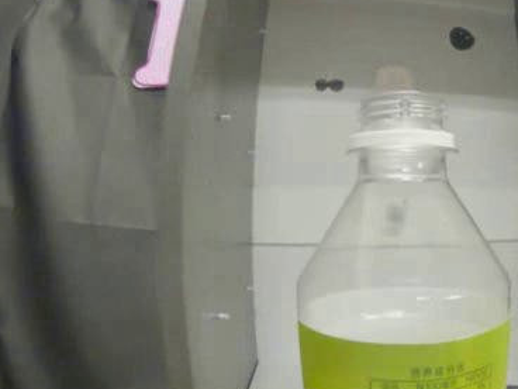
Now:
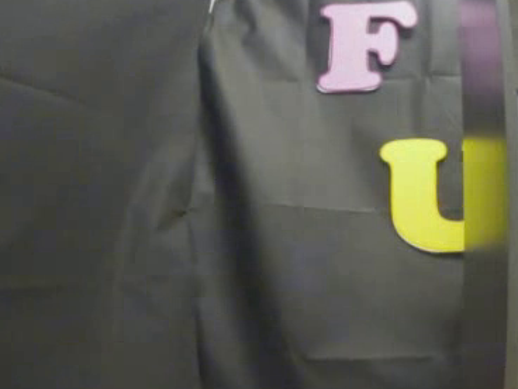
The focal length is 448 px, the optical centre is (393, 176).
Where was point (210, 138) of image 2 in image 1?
[15, 142]
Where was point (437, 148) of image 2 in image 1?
hidden
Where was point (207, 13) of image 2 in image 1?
[34, 1]
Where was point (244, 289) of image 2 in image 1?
[44, 319]
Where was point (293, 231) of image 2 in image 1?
[88, 254]
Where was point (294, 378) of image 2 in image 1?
out of view
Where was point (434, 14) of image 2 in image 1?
out of view
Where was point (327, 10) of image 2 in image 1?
out of view
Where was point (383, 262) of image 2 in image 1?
hidden
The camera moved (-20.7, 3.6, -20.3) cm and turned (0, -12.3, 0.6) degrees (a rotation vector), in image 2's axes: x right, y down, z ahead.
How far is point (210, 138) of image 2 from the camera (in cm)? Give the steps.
Match in image 1: (15, 142)
Lens distortion: too large to triangulate
Depth by eye ≈ 116.7 cm
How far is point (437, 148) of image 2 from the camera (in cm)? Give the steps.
Match in image 1: hidden, so can't triangulate
Depth by eye ≈ 116.6 cm
